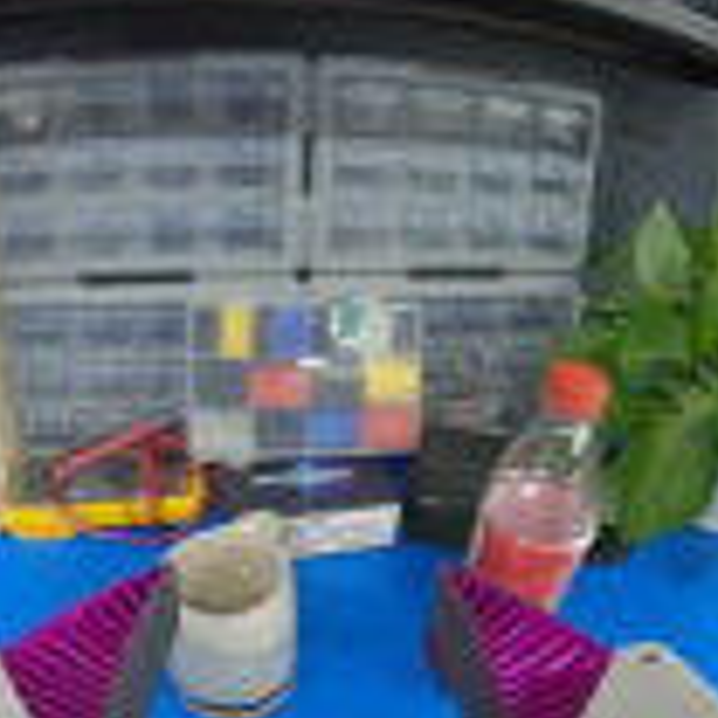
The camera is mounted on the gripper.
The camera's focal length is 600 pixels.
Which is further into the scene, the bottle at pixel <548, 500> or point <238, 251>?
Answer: Point <238, 251>.
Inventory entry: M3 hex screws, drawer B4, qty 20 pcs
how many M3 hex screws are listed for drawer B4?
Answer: The entry lists 20 pcs.
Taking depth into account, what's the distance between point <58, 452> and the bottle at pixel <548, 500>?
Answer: 44.2 cm.
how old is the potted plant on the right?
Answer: Can't tell the plant's age from a photo.
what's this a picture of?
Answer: A gripper's view of a blue tabletop with a pitcher, a bottle and other items in front of compartmented storage cases, with a plant to the side.
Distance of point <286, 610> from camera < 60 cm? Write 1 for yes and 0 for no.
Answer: 1
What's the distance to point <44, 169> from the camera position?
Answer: 41.5 cm.
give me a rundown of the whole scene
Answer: A blue work surface holds a pale pitcher, a clear bottle with a red cap and label, a dark box with a white side, and a yellow-edged device with red cables. Behind them are grey storage cases with clear compartments, one holding colored pieces, and a leafy green plant is on the right. Two purple ribbed gripper fingers reach in from the bottom.
